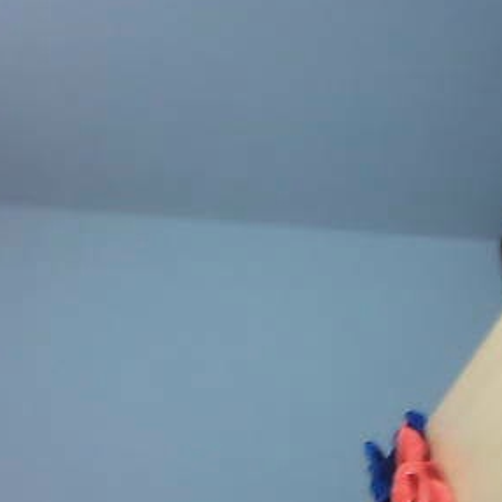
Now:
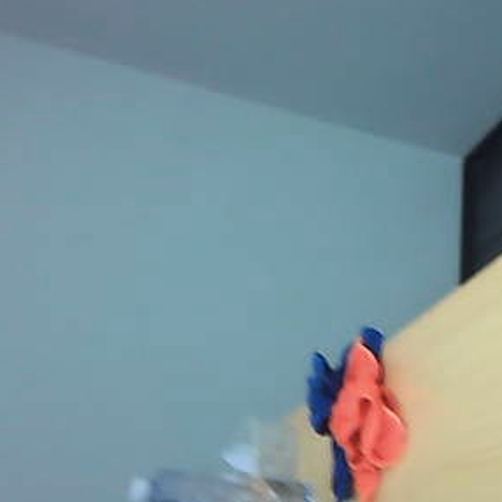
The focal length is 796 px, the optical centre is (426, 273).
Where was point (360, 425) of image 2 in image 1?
[414, 499]
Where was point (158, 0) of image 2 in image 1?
[199, 157]
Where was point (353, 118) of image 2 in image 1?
[390, 223]
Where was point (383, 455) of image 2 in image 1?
out of view
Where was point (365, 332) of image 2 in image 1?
[408, 415]
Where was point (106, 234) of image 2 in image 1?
[184, 371]
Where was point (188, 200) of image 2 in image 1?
[253, 327]
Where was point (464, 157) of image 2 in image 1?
[501, 239]
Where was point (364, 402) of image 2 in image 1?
[411, 478]
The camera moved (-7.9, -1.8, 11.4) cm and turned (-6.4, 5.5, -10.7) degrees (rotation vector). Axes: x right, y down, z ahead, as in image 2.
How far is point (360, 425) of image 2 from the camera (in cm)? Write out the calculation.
Match in image 1: (414, 499)
Lens distortion: small
Without the rotation = (414, 499) rotated by (6.4, -5.5, 10.7) degrees = (306, 394)
Shift in x = 306 - 360 = -54 px
Pixels from centre = 306 - 426 = -120 px
Depth = (focal length * move right - pixels from centre * move ahead) / shift = (796 * (-7.9) - (-120) * 11.4) / (-54) = (-6288.4 - (-1368)) / (-54) = -4920.4 / (-54) = 91.1 cm
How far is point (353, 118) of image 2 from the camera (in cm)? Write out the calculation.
Match in image 1: (390, 223)
Lens distortion: small
Without the rotation = (390, 223) rotated by (6.4, -5.5, 10.7) degrees = (331, 119)
Shift in x = 331 - 353 = -22 px
Pixels from centre = 331 - 426 = -95 px
Depth = (focal length * move right - pixels from centre * move ahead) / shift = (796 * (-7.9) - (-95) * 11.4) / (-22) = (-6288.4 - (-1083)) / (-22) = -5205.4 / (-22) = 236.6 cm
